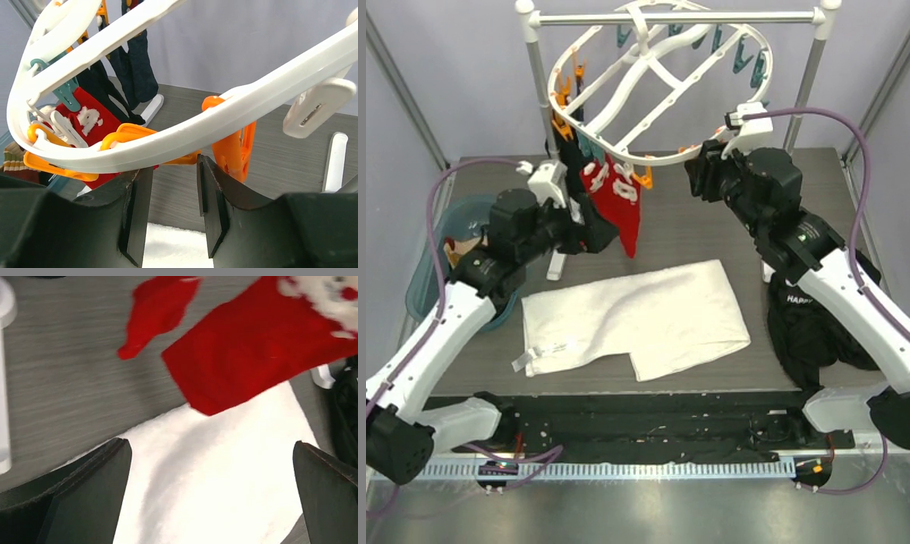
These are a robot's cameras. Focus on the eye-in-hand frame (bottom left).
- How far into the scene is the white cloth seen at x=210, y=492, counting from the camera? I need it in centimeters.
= 40.1
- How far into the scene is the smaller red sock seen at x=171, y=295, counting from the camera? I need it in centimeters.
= 17.6
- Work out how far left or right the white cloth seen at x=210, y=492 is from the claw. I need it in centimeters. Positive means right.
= -0.7
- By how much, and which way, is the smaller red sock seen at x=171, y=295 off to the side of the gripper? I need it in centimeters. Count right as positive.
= -2.3
